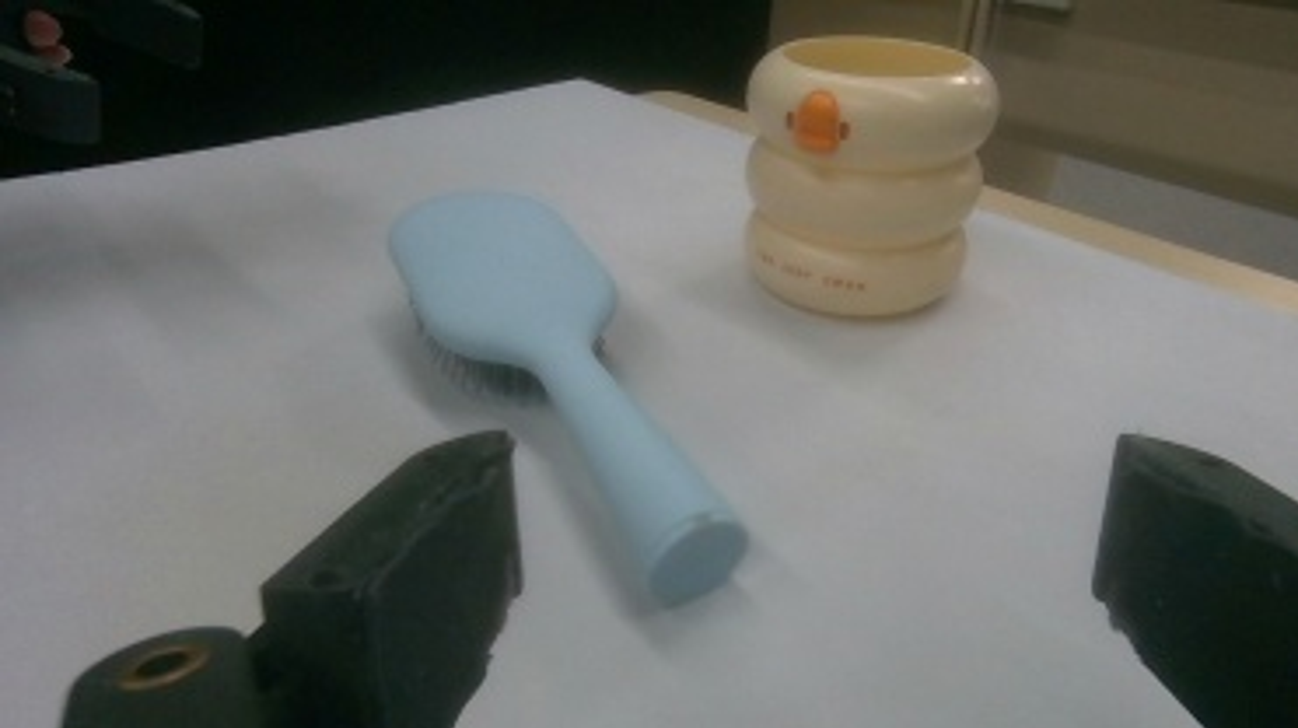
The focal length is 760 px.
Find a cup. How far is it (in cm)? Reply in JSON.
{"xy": [869, 169], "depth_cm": 29.6}
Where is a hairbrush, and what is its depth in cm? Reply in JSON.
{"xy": [540, 358], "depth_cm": 25.5}
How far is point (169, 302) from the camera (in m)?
0.337
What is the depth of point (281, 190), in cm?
44.7
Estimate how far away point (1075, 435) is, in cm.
28.8
